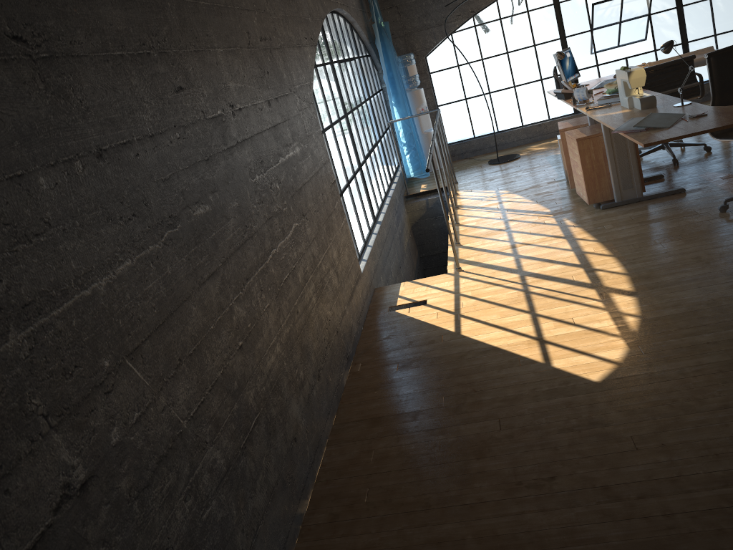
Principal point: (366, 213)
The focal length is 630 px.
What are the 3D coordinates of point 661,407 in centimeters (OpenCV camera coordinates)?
(111, 73, 237)

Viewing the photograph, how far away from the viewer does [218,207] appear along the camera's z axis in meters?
2.19

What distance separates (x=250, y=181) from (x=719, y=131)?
3.13 meters

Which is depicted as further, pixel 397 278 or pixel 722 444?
pixel 397 278

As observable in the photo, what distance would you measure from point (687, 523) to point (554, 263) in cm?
224

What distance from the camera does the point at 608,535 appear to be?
1.87 meters

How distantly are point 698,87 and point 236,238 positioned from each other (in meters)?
4.62

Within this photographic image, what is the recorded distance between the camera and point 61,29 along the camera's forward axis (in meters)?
1.53

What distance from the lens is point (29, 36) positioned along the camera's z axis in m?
1.41

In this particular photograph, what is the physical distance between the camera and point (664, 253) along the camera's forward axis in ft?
12.2

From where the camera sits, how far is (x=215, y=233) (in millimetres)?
2113

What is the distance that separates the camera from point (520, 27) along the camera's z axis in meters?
21.0

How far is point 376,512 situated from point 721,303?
6.28 feet

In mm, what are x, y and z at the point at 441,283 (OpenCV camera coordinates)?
(496, 461, 4188)

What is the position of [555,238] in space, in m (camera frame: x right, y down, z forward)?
(1.33, 0.17, 4.44)

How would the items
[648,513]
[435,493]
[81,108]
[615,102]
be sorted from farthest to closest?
1. [615,102]
2. [435,493]
3. [648,513]
4. [81,108]

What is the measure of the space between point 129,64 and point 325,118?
1838cm

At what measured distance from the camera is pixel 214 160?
2.24 meters

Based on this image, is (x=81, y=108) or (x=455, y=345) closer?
(x=81, y=108)

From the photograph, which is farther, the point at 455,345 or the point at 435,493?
the point at 455,345

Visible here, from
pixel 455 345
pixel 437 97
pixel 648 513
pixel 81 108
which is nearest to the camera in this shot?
pixel 81 108

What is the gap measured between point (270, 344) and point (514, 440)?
1001 mm

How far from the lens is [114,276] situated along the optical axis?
152cm
